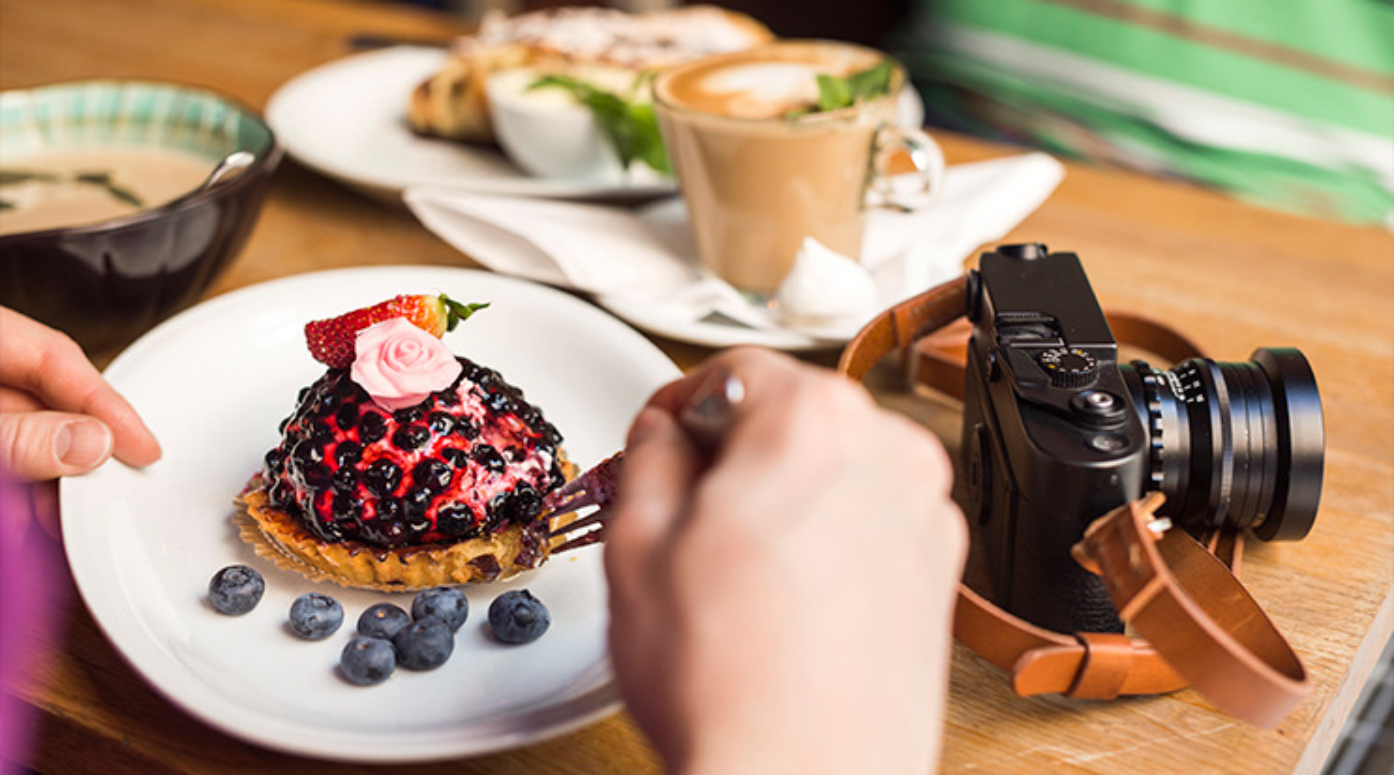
What would a ruler say the white napkin at pixel column 674, row 259 is, lengthwise?
Answer: 245 mm
Please, the length of the white plate at pixel column 396, row 158?
Answer: 301 mm
Does the berry tart at pixel column 406, row 458 fit in 59 mm of space side to side? True or false?
Answer: false
Give me the range from the camera to the white plate at pixel column 396, row 158.
Answer: 796 mm
The white napkin at pixel column 674, row 259 or the mirrorless camera at pixel column 1111, row 436, farther from camera?
Answer: the white napkin
How far away does the berry tart at pixel column 406, row 458 sit from the point where this was shot?
Answer: 507 mm
